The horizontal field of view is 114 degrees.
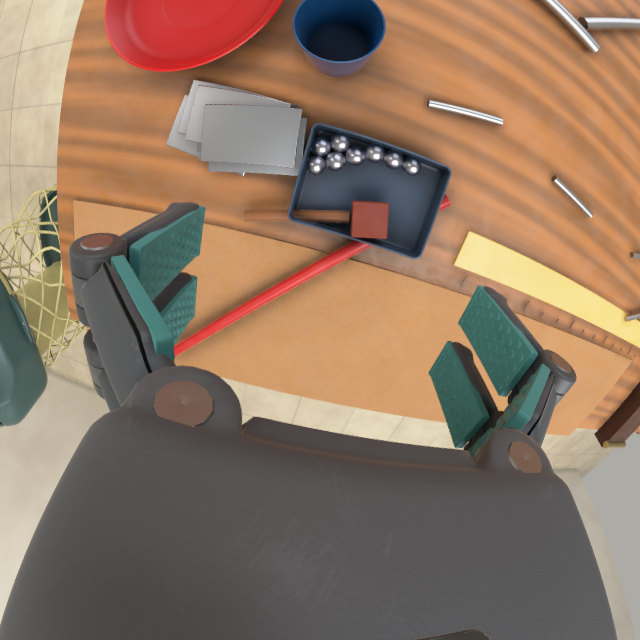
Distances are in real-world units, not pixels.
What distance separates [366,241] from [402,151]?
4.91 inches

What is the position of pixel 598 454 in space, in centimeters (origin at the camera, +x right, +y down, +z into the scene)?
(277.8, 134.2, 213.5)

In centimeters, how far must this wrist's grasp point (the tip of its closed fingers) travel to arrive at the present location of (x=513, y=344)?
7.1

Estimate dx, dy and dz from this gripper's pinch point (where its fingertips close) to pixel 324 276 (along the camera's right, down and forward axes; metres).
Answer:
(0.002, -0.057, 0.350)

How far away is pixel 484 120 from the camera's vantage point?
0.335 metres

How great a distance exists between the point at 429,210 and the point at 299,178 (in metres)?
0.177

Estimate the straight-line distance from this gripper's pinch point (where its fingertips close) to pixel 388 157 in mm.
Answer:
306

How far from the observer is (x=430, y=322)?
516 millimetres

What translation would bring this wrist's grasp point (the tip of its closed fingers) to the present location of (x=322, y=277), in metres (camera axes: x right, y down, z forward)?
(-0.001, -0.055, 0.351)

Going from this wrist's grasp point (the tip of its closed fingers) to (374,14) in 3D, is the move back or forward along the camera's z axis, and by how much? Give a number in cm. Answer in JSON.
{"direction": "forward", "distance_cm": 8.8}

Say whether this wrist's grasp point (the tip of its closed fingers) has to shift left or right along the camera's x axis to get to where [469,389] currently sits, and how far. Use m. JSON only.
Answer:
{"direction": "right", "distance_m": 0.053}

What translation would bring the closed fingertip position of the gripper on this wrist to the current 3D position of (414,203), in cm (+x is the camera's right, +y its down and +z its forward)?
(12.2, -14.8, 26.9)

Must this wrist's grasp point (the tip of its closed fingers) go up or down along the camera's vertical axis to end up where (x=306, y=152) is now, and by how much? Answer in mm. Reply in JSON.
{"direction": "up", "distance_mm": 193}

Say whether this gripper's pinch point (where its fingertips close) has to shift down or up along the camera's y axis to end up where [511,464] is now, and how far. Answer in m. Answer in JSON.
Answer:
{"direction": "down", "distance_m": 0.033}

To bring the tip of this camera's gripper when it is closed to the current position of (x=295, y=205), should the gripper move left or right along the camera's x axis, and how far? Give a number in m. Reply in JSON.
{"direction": "left", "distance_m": 0.038}

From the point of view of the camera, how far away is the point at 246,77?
328 millimetres

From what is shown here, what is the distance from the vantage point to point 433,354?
55.2 centimetres

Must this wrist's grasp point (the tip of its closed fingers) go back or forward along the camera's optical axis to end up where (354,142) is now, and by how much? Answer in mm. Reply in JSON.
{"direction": "forward", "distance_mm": 240}

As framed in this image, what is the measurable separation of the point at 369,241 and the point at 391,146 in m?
0.125

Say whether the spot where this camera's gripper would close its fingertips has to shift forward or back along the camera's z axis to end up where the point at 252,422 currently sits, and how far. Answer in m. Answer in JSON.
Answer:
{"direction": "back", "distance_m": 0.085}
